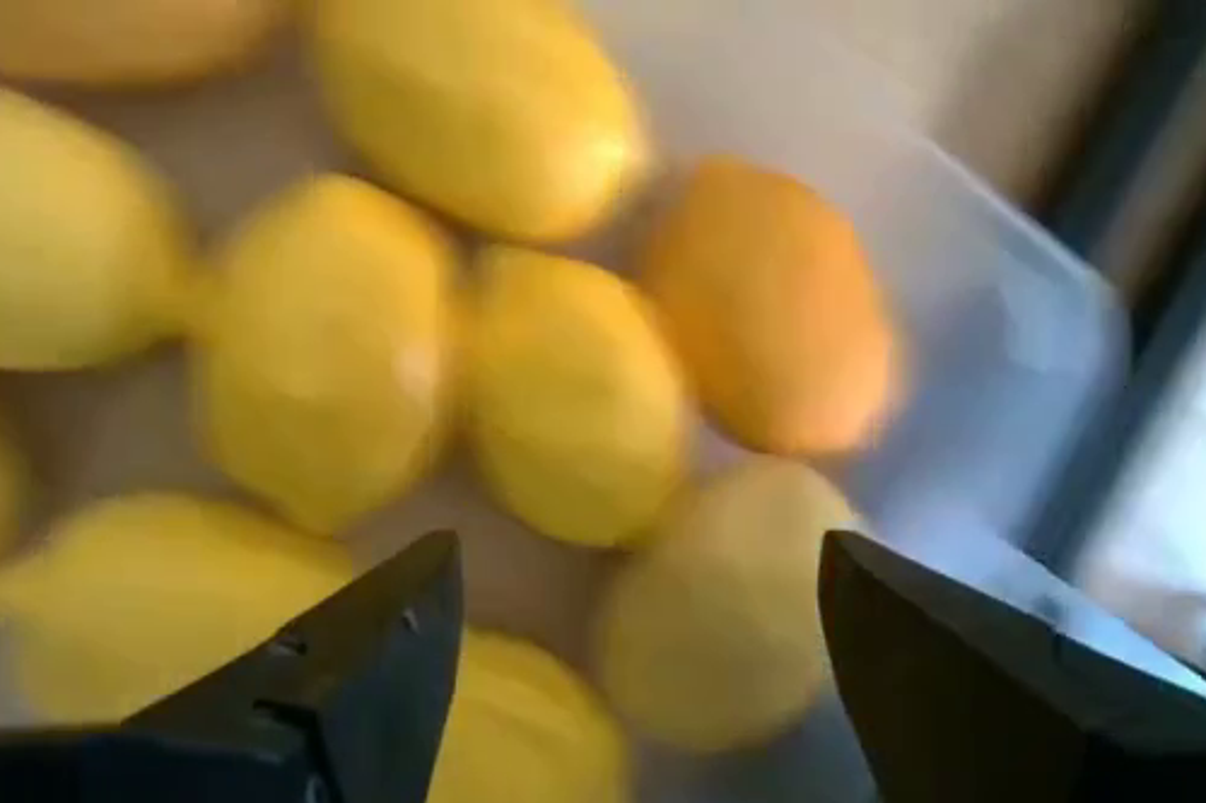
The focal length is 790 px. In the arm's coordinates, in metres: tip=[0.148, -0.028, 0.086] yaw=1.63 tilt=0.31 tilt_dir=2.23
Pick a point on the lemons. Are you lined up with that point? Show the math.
Lemons: pixel (563, 396)
Going straight down, the gripper lands at: (559, 474)
Error right in the picture ≈ 0.002 m
Error up in the picture ≈ 0.016 m
Picture right, in the arm's axes = (cos(yaw), sin(yaw)) = (cos(1.63), sin(1.63)) = (-0.059, 0.998)
Picture up, in the arm's axes = (-sin(yaw), cos(yaw)) = (-0.998, -0.059)
Move = error right × picture right + error up × picture up = 0.002 × (-0.059, 0.998) + 0.016 × (-0.998, -0.059) = (-0.016, 0.001) m
New position = tip + move = (0.148, -0.028) + (-0.016, 0.001) = (0.132, -0.027) m
Length of the move = √((-0.016)² + 0.001²) = 0.016 m
Lined up (within 0.02 m)? 0.016 < 0.02, so yes
